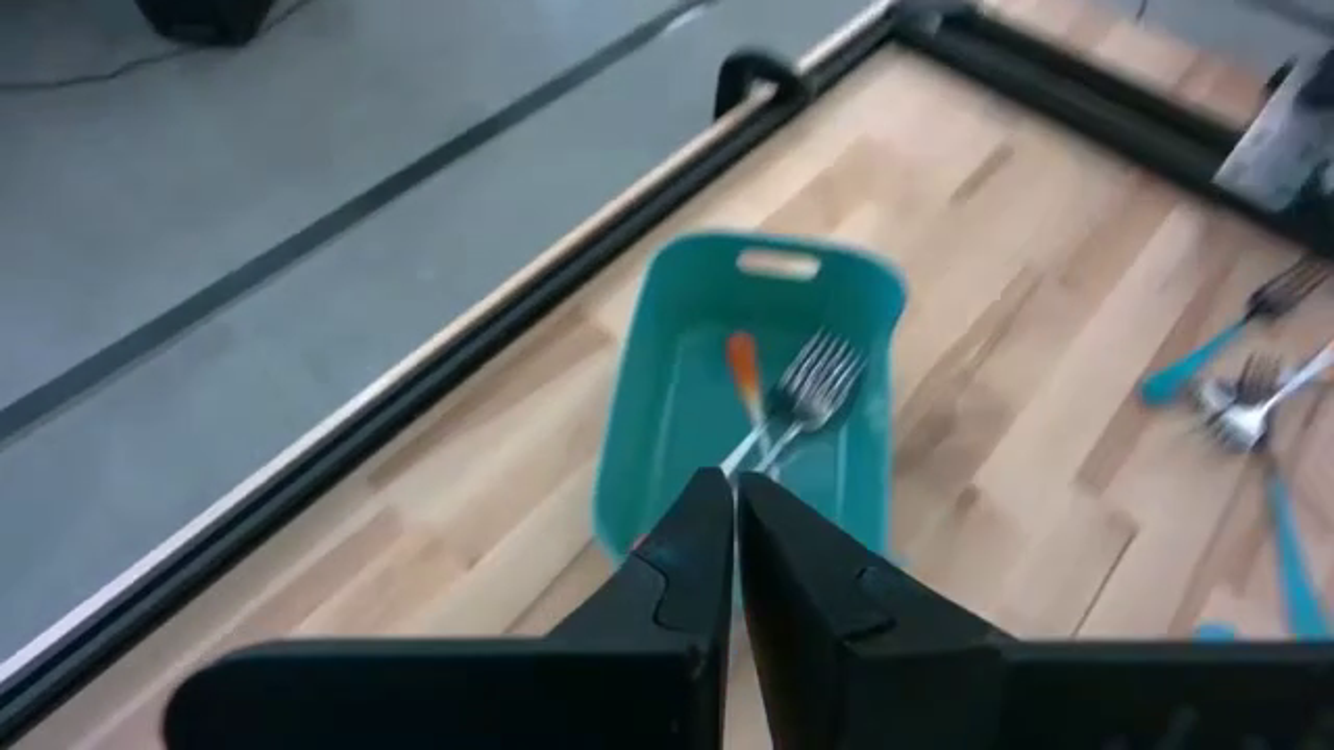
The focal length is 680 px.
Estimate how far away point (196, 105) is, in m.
1.86
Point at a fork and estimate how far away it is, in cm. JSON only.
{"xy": [822, 373], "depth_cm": 41.9}
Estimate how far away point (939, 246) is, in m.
0.49
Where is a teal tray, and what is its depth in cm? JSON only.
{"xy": [780, 288], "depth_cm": 41.2}
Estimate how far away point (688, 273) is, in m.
0.40
